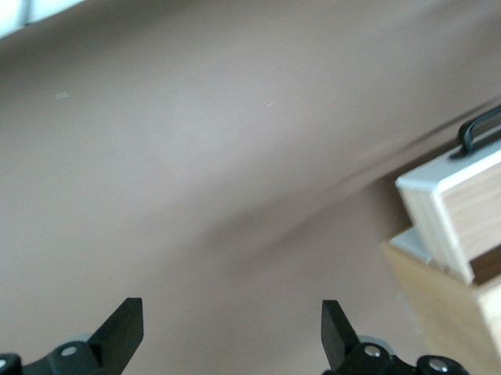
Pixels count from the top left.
In the wrist view, how should the gripper be shifted to sit in line with the handle in mm? Return JSON. Count right and down as positive.
Answer: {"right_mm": 295, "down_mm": -114}
How far past the fingertips, in the pointing direction, is the handle in mm? Return JSON.
Answer: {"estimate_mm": 251}
